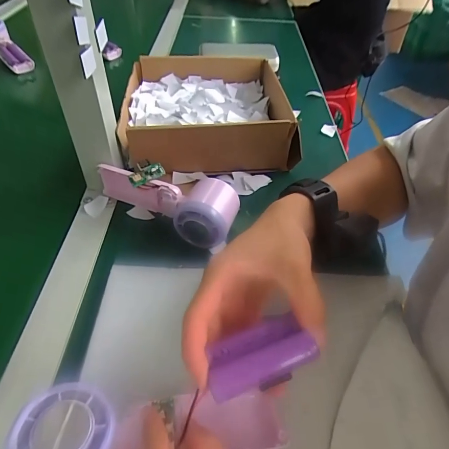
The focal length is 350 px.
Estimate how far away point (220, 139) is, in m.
0.469
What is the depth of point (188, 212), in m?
0.361
